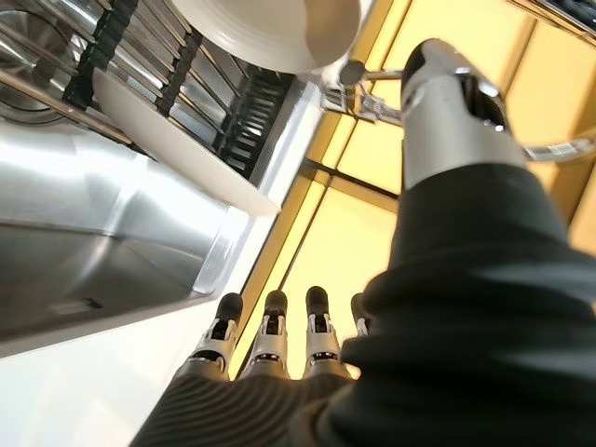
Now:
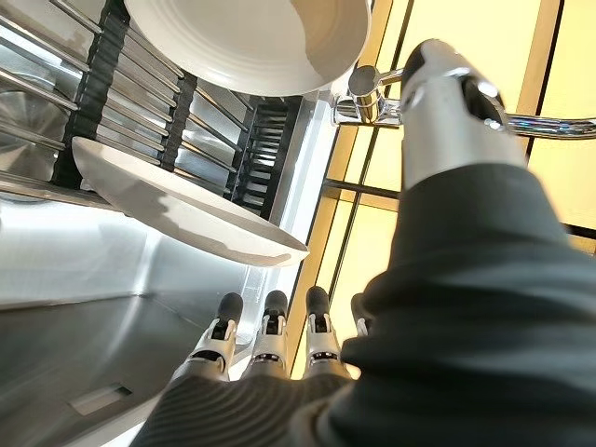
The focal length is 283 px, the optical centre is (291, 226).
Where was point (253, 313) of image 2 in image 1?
[219, 265]
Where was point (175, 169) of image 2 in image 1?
[169, 117]
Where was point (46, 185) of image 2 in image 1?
[67, 102]
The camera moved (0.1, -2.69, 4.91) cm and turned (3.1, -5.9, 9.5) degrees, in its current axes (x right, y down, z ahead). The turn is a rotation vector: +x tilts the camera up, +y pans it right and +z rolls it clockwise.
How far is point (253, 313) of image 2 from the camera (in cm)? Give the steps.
Match in image 1: (219, 265)
Lens distortion: small
Corrected for the turn = (219, 265) rotated by (-3.1, 5.9, -9.5) degrees = (257, 289)
Parallax in y = 289 - 313 = -24 px
Pixels from centre = 289 - 226 = 63 px
Depth = (focal length · move down - pixels from centre · move ahead) / parallax = (283 · (-2.69) - 63 · 4.91) / (-24) = (-761.27 - 309.33) / (-24) = -1070.6 / (-24) = 44.6 cm
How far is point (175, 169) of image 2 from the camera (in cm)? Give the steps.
Match in image 1: (169, 117)
Lens distortion: small
Corrected for the turn = (169, 117) rotated by (-3.1, 5.9, -9.5) degrees = (190, 156)
Parallax in x = 190 - 175 = 15 px
Pixels from centre = 190 - 291 = -101 px
Depth = (focal length · move right - pixels from centre · move ahead) / parallax = (283 · 0.1 - (-101) · 4.91) / 15 = (28.3 - (-495.91)) / 15 = 524.21 / 15 = 34.9 cm
